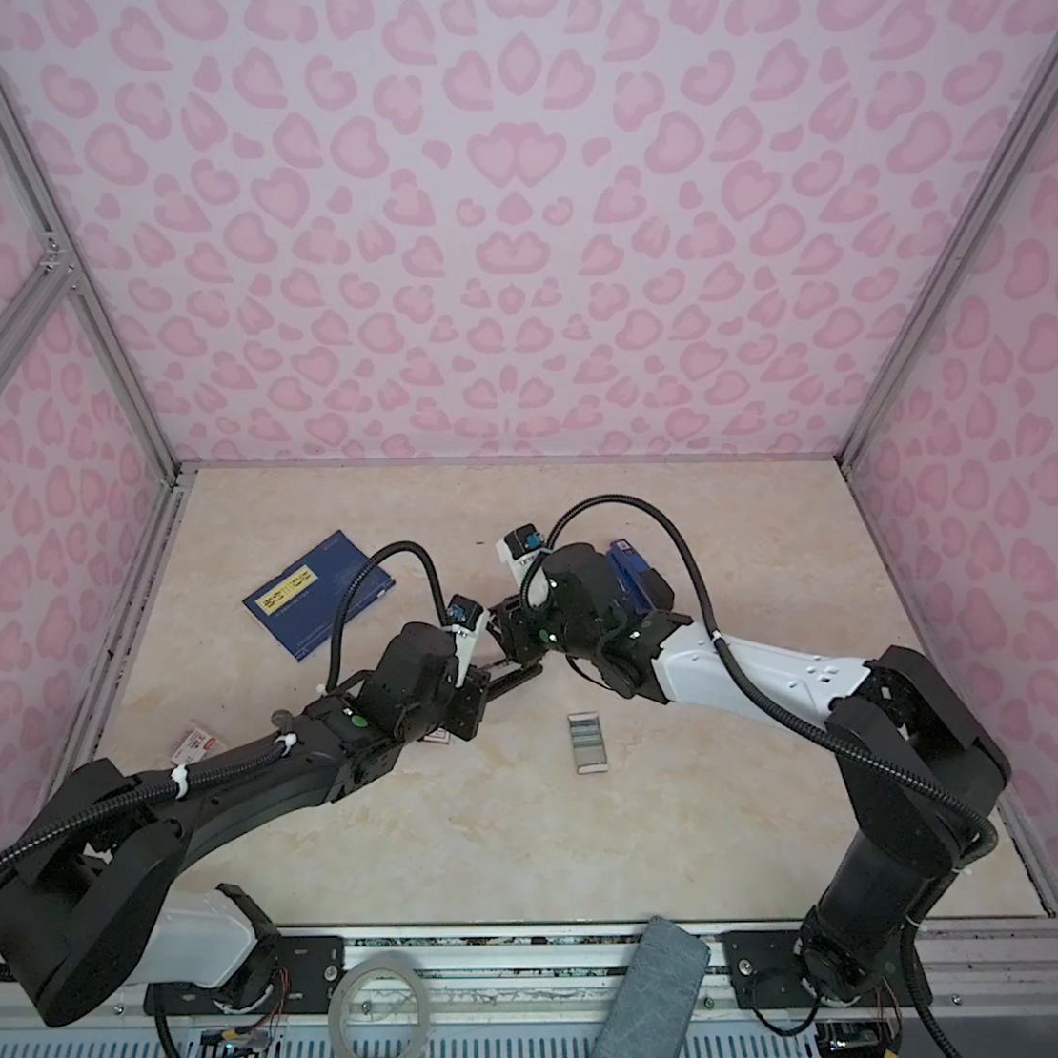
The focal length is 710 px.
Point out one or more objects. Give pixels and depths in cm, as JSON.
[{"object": "silver staple tray", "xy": [586, 736], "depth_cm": 91.5}]
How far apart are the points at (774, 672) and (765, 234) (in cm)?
67.3
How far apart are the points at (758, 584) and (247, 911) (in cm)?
80.7
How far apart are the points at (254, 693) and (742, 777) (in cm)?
64.1
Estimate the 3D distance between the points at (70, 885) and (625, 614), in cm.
50.3
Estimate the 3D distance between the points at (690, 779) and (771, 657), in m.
0.384
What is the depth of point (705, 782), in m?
0.886
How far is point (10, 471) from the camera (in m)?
0.862
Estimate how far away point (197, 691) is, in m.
0.962
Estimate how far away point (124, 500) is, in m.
1.136
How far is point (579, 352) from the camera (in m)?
1.101
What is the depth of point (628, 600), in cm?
71.0
